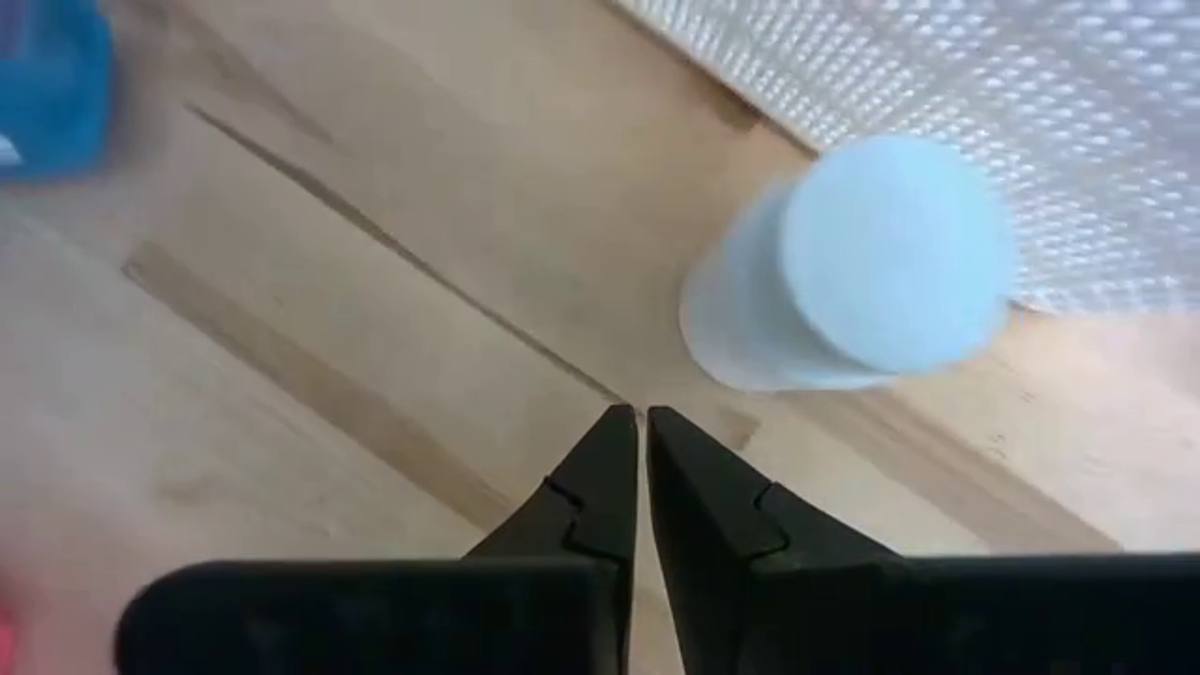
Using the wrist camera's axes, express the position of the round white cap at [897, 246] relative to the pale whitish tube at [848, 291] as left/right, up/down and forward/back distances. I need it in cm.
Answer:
right: 0.7 centimetres, up: 0.7 centimetres, forward: 0.0 centimetres
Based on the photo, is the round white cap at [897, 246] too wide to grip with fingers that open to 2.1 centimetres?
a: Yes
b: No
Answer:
a
